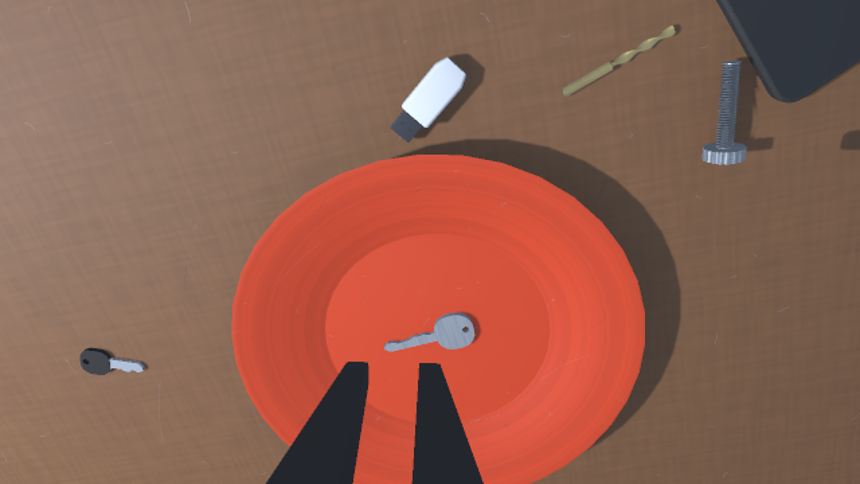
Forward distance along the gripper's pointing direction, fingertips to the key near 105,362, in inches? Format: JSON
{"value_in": 6.6}
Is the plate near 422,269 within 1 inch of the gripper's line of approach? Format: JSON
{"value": false}
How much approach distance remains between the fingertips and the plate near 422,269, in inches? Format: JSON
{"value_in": 6.4}
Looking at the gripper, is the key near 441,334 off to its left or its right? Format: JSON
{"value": "right"}
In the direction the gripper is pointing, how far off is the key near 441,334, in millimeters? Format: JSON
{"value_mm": 160}
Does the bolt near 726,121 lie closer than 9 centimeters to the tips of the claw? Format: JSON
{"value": false}
